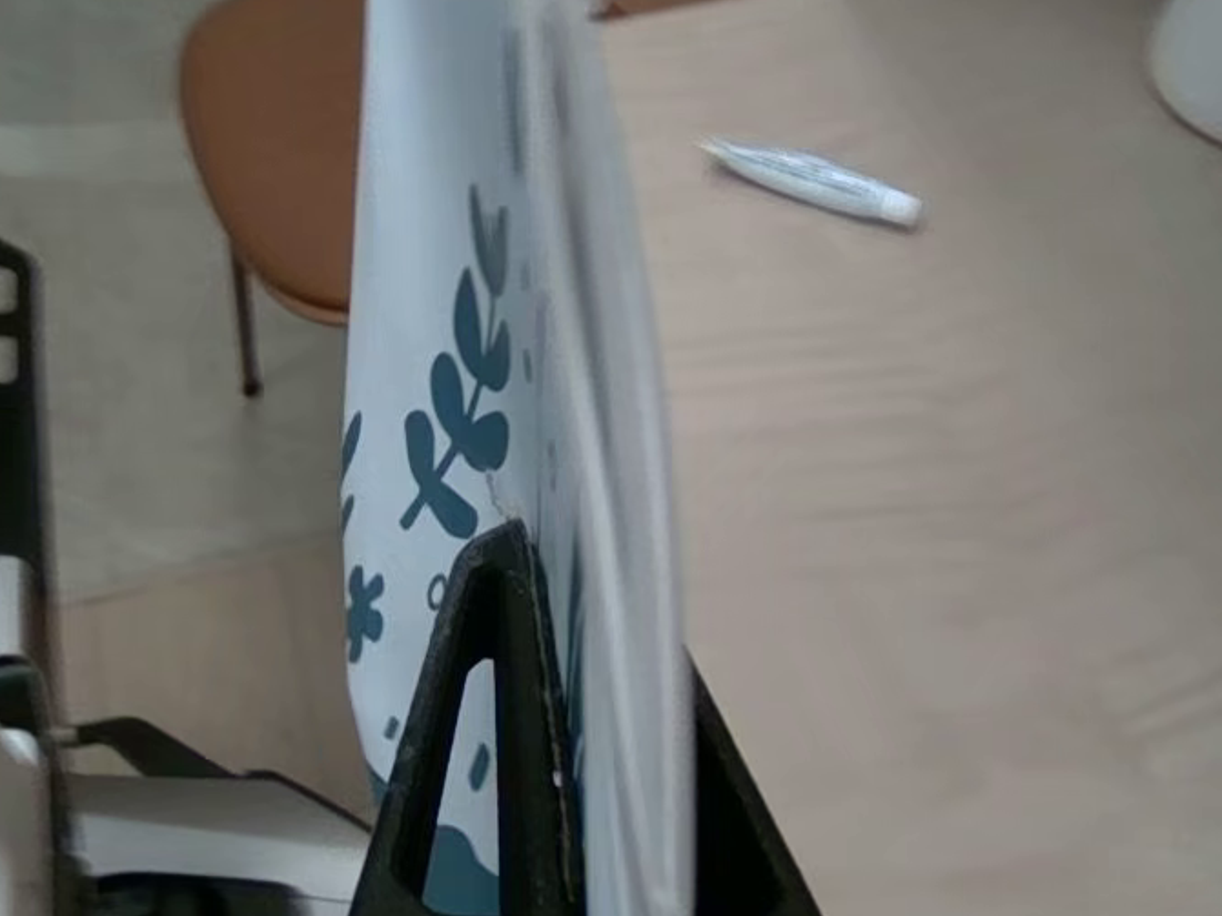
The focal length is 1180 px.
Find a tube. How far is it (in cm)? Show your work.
Pixel: (814, 183)
Endpoints: (701, 146), (920, 214)
Span in pixels = √((920 - 701)² + (214 - 146)²) = 229 px
Real span ≈ 8.0 cm
Distance from the camera = focal length × real span / span in pixels = 1180 × 8.0 / 229 = 41.2 cm
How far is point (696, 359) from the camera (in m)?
0.374
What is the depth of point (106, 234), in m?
1.763
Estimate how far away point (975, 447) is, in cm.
35.2
